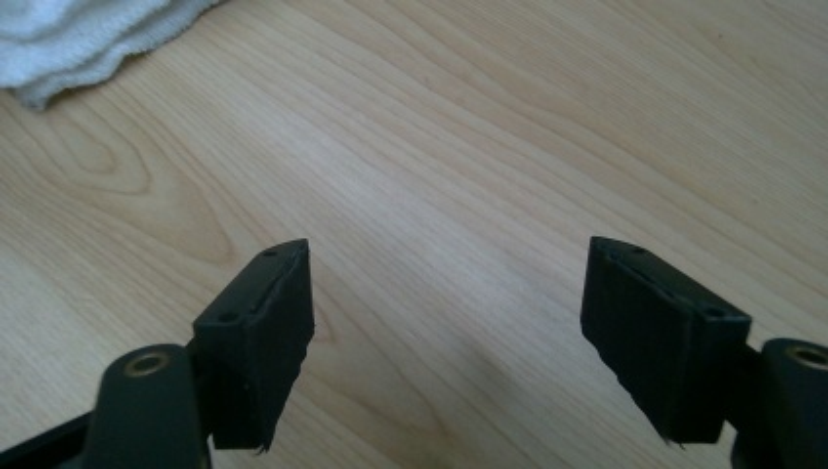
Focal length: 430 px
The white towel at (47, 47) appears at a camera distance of 14.3 cm.
